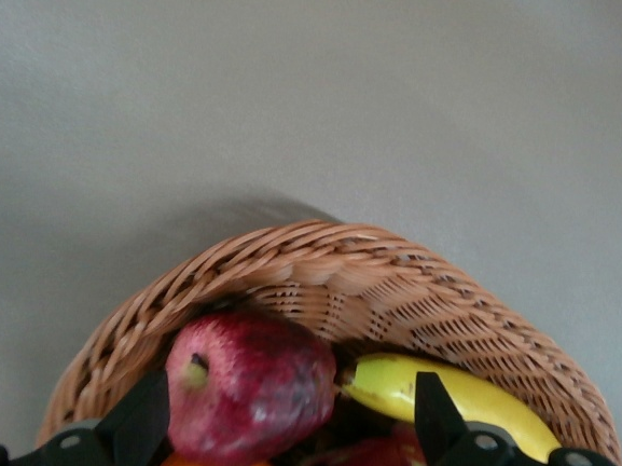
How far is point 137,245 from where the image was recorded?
22.6 centimetres

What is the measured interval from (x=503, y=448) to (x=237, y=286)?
0.125 meters

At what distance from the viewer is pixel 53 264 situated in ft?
0.712

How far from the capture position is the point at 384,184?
258mm

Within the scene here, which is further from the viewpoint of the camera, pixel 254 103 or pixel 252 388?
pixel 254 103

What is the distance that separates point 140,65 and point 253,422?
0.595ft

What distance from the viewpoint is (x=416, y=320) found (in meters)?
0.248

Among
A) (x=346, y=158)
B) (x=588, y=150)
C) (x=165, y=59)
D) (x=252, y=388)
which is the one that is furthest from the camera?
(x=588, y=150)

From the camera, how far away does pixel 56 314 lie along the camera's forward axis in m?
0.220

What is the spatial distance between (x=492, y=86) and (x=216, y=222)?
19.5 cm

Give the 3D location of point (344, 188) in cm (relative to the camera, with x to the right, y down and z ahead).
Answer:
(2.0, -2.7, 25.1)

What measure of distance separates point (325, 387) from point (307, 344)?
23 millimetres

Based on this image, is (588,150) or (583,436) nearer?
(583,436)

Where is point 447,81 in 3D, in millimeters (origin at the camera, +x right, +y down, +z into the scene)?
(86, -95, 260)

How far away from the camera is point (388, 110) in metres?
0.252

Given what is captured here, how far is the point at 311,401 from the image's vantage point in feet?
0.602

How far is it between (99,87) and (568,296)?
1.111 feet

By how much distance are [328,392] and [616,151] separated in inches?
10.96

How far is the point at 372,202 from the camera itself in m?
0.257

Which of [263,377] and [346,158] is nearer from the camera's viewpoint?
[263,377]

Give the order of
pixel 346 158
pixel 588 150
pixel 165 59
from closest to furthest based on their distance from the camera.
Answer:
pixel 165 59 → pixel 346 158 → pixel 588 150

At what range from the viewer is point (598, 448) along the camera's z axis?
252mm

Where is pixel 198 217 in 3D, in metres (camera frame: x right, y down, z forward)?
(-0.062, -0.009, 0.232)
